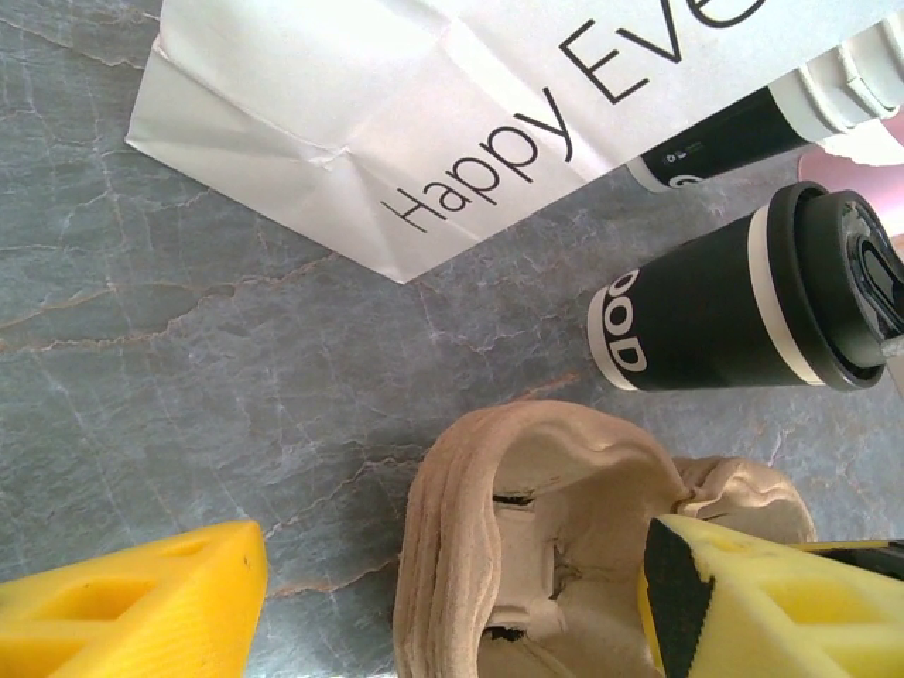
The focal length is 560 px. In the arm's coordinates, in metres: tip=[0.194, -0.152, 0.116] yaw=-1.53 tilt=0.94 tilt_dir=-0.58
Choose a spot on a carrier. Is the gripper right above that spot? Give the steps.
Carrier: at (551, 523)
Spot straight below the gripper: (247, 521)
Error right in the image ≈ 0.107 m
Error up in the image ≈ -0.003 m
Image right, in the arm's axes = (cos(yaw), sin(yaw)) = (cos(-1.53), sin(-1.53)) = (0.041, -0.999)
Image up, in the arm's axes = (-sin(yaw), cos(yaw)) = (0.999, 0.041)
Move = error right × image right + error up × image up = 0.107 × (0.041, -0.999) + (-0.003) × (0.999, 0.041) = (0.001, -0.107) m
Goal = tip + move = (0.194, -0.152) + (0.001, -0.107) = (0.195, -0.259) m
Distance to move = √(0.001² + (-0.107)²) = 0.107 m
Lined up (within 0.02 m)? 0.107 ≥ 0.02, so no
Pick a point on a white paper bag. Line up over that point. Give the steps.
White paper bag: at (424, 113)
Spot straight below the gripper: (247, 521)
Error right in the image ≈ 0.011 m
Error up in the image ≈ 0.106 m
Image right, in the arm's axes = (cos(yaw), sin(yaw)) = (cos(-1.53), sin(-1.53)) = (0.041, -0.999)
Image up, in the arm's axes = (-sin(yaw), cos(yaw)) = (0.999, 0.041)
Move = error right × image right + error up × image up = 0.011 × (0.041, -0.999) + 0.106 × (0.999, 0.041) = (0.106, -0.007) m
Goal = tip + move = (0.194, -0.152) + (0.106, -0.007) = (0.300, -0.159) m
Distance to move = √(0.106² + (-0.007)²) = 0.106 m
Lined up before the move (within 0.02 m)? 0.106 ≥ 0.02, so no
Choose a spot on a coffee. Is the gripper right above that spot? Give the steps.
Coffee: at (735, 304)
Spot straight below the gripper: (247, 521)
Error right in the image ≈ 0.160 m
Error up in the image ≈ 0.081 m
Image right, in the arm's axes = (cos(yaw), sin(yaw)) = (cos(-1.53), sin(-1.53)) = (0.041, -0.999)
Image up, in the arm's axes = (-sin(yaw), cos(yaw)) = (0.999, 0.041)
Move = error right × image right + error up × image up = 0.160 × (0.041, -0.999) + 0.081 × (0.999, 0.041) = (0.087, -0.157) m
Goal = tip + move = (0.194, -0.152) + (0.087, -0.157) = (0.281, -0.309) m
Distance to move = √(0.087² + (-0.157)²) = 0.179 m
Lined up (within 0.02 m)? 0.179 ≥ 0.02, so no
